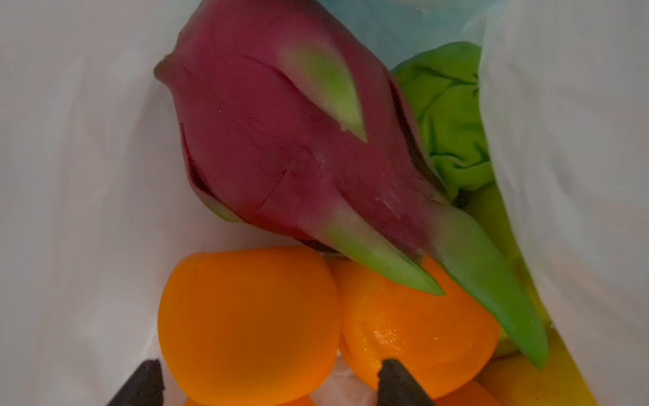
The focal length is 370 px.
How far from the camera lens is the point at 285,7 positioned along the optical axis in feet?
0.404

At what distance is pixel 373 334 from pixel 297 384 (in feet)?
0.123

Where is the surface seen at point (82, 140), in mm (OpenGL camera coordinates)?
(-129, 31, -179)

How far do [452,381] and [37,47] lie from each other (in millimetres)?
254

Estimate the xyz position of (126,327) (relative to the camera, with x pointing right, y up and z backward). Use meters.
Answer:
(-0.102, -0.059, -0.181)

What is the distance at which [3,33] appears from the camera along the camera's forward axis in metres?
0.171

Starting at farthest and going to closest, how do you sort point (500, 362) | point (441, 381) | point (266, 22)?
point (500, 362), point (441, 381), point (266, 22)

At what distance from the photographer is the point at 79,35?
0.591 feet

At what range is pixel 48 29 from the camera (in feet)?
0.579

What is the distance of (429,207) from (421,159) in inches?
0.74

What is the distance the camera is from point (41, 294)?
17.2cm

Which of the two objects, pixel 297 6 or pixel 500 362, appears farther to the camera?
pixel 500 362

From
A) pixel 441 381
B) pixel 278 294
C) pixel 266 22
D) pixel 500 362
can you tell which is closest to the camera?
pixel 266 22

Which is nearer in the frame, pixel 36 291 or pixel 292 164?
pixel 292 164

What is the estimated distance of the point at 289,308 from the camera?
0.143 meters

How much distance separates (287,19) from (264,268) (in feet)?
0.282

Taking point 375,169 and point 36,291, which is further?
point 36,291

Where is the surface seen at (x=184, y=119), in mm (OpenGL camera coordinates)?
(-54, 30, -133)

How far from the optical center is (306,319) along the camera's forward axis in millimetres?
146

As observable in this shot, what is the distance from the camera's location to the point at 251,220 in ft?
0.463

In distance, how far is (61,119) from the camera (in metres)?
0.177

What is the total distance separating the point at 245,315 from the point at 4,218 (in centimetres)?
14.1
